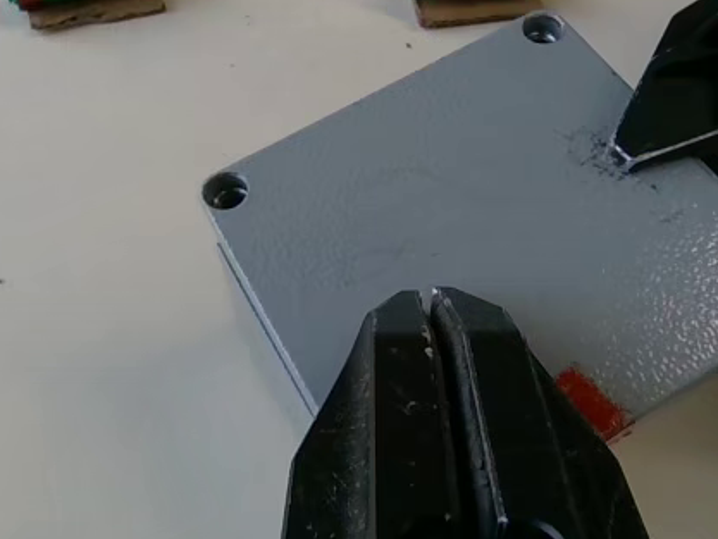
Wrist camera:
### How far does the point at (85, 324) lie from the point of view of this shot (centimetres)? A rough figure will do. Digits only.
17

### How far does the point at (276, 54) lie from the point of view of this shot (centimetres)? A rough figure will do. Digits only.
21

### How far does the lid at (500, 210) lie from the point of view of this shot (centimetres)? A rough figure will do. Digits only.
11

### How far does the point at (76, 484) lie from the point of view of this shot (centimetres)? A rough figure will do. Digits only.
15

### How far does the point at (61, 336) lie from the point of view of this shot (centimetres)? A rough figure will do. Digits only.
16

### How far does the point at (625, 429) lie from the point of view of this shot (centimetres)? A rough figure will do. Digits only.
10

